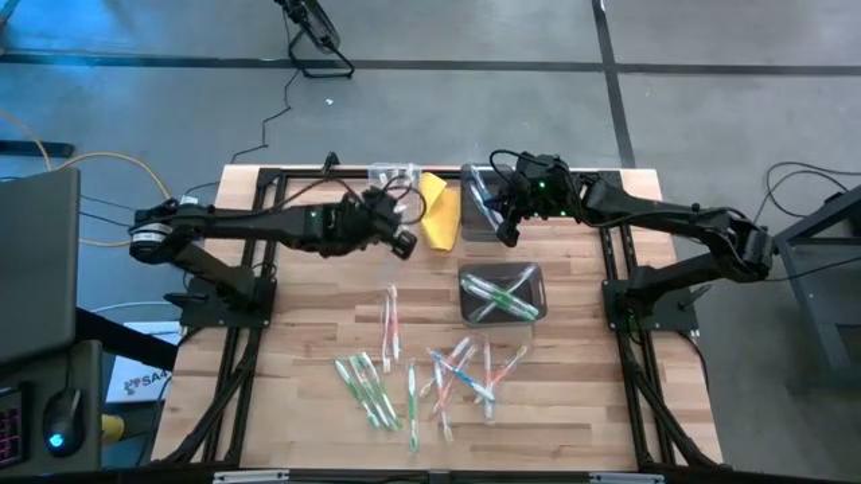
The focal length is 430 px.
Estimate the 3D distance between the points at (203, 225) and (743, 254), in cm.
84.6
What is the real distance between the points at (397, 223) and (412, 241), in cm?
6.0
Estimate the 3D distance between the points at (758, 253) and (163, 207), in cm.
94.8
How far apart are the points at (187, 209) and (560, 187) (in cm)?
61.9
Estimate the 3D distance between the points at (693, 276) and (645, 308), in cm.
16.3
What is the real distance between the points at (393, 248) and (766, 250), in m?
0.624
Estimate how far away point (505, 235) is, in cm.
84.8
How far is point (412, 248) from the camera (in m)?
0.826
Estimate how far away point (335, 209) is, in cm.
74.8
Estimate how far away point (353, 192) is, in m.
0.868
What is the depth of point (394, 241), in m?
0.834
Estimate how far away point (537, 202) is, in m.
0.835
